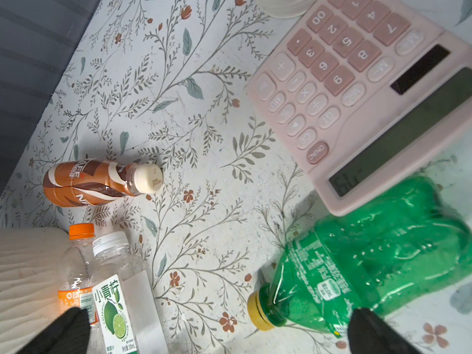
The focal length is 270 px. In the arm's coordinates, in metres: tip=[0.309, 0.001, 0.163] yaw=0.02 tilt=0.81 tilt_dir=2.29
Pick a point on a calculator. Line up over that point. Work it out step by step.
Calculator: at (380, 81)
Going straight down, the gripper lands at: (307, 263)
Error right in the picture ~ 0.052 m
Error up in the picture ~ 0.116 m
Picture right, in the arm's axes = (cos(yaw), sin(yaw)) = (cos(0.02), sin(0.02)) = (1.000, 0.020)
Picture up, in the arm's axes = (-sin(yaw), cos(yaw)) = (-0.020, 1.000)
Move = error right * picture right + error up * picture up = 0.052 * (1.000, 0.020) + 0.116 * (-0.020, 1.000) = (0.050, 0.117) m
Target = tip + move = (0.309, 0.001) + (0.050, 0.117) = (0.359, 0.118) m
Length of the move = sqrt(0.050**2 + 0.117**2) = 0.127 m
Lined up to begin with (within 0.02 m)? 0.127 >= 0.02, so no
